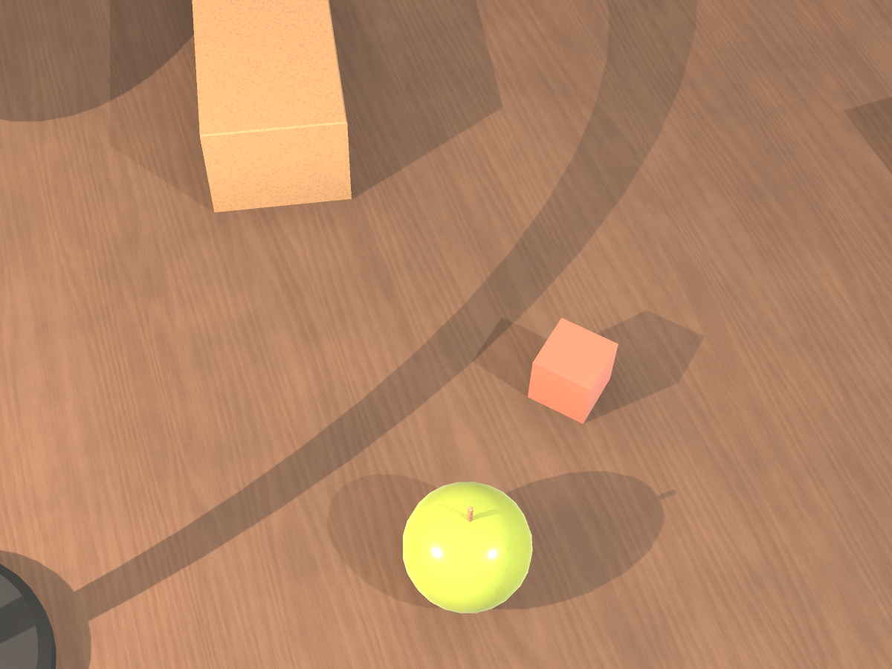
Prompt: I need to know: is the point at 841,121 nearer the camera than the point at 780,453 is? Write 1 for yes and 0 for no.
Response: 0

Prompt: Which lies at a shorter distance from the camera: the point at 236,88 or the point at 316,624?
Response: point at 316,624

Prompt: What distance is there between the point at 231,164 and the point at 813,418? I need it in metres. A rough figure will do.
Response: 0.34

